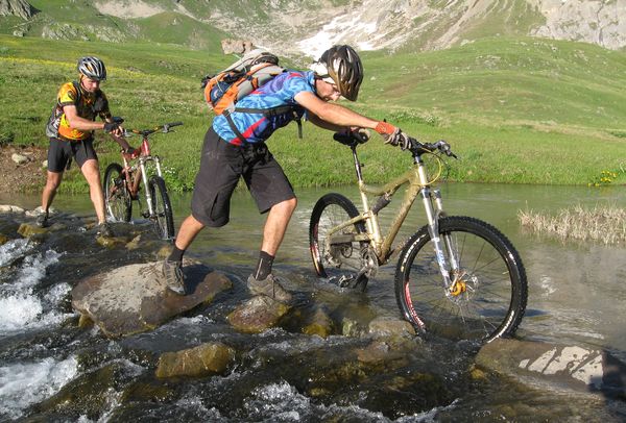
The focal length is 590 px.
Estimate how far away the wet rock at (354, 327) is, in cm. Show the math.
Edges: (342, 329), (363, 329)
True size ≈ 23.2 cm
Size in the image = 363 - 342 = 21 px
Distance from the camera = focal length · true size / size in the image = 590 · 23.2 / 21 = 651.8 cm
